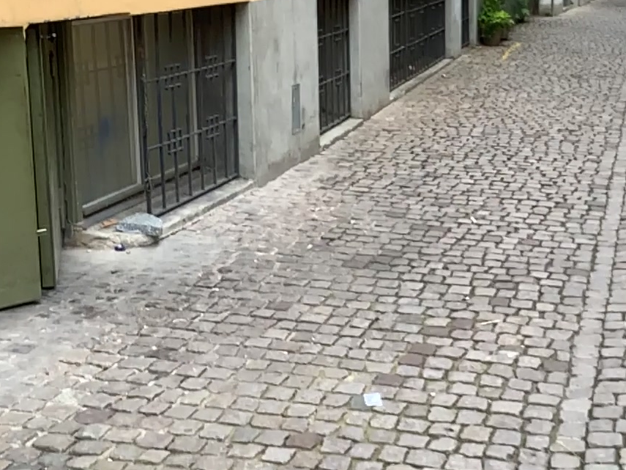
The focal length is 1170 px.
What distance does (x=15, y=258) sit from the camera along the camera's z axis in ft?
15.2

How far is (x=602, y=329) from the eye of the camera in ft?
14.0

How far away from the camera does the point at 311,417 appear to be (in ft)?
11.9

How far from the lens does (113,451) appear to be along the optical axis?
11.1 ft

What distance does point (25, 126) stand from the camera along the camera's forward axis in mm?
4600

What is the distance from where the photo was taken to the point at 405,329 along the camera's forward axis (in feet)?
14.3

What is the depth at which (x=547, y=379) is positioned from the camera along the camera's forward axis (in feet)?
12.7

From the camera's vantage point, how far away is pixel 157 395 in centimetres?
377

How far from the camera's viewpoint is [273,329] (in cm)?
436
